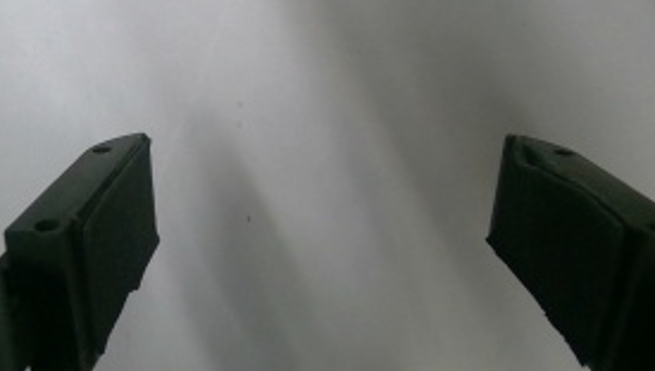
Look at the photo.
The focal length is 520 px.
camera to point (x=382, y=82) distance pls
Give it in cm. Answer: 13.6 centimetres
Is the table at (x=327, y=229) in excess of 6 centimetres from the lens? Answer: Yes
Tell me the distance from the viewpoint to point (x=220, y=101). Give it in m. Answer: 0.129 metres
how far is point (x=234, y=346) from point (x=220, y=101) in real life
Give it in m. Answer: 0.063 metres
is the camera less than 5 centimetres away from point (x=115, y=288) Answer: No
